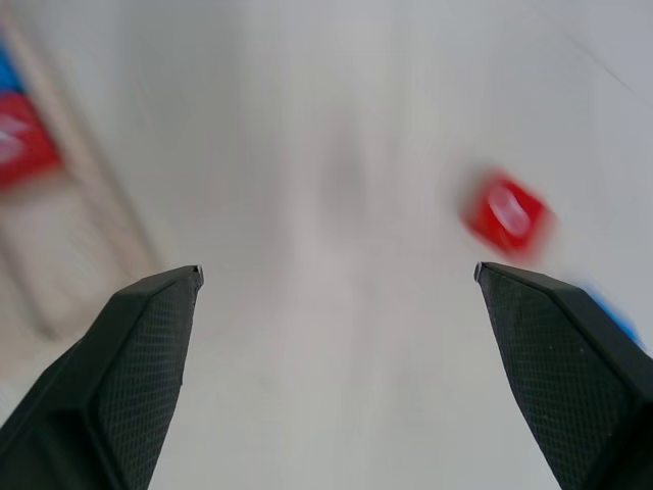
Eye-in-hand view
The width across the red block at column 508, row 216 works out to 3.4 centimeters.
